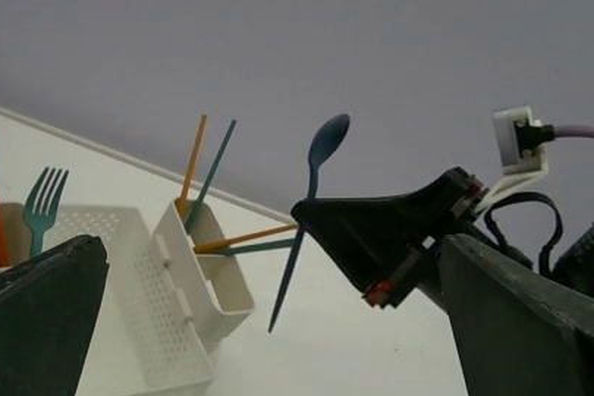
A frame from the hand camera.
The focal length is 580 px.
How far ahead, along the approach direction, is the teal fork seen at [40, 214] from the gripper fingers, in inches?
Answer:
5.8 in
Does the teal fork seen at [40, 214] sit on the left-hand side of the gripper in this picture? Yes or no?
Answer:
yes
